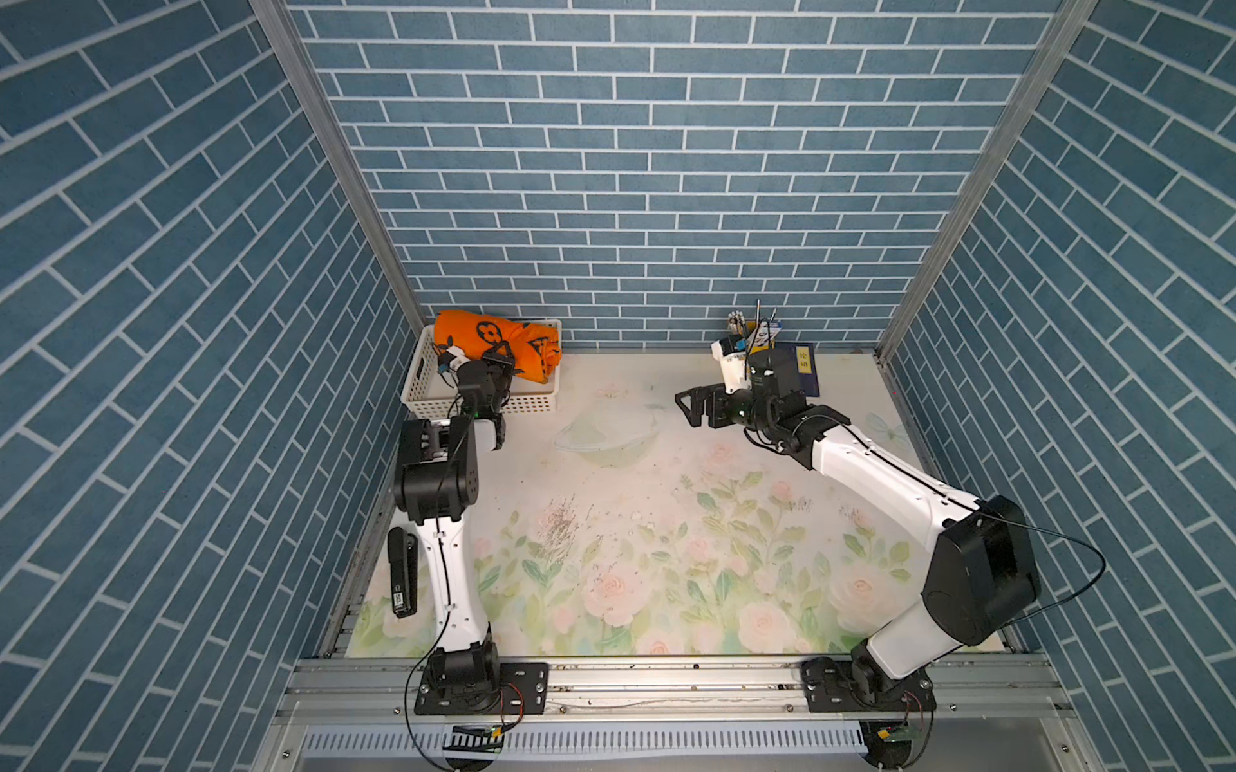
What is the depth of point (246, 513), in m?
0.673
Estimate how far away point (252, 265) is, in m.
0.680
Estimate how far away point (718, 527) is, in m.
0.928
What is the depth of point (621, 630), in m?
0.810
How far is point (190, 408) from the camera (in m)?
0.585
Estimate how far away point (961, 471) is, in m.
0.994
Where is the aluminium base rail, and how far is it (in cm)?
(314, 689), 76.1 cm
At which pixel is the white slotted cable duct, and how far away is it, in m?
(598, 741), 0.710 m
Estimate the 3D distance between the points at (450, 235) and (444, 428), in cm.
52.5
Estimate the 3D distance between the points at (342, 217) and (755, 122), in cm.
78.1
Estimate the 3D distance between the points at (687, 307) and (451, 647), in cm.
84.6
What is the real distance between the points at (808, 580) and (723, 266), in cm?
67.2
